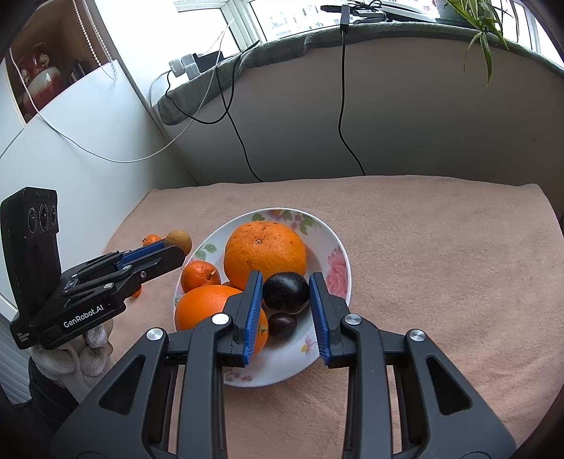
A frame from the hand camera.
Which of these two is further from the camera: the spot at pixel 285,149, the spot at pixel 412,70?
the spot at pixel 285,149
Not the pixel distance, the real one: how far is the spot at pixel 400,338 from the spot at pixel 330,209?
19.3 cm
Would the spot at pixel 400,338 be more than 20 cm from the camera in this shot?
no
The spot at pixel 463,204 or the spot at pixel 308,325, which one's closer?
the spot at pixel 308,325
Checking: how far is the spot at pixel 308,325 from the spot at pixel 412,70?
36.7 cm
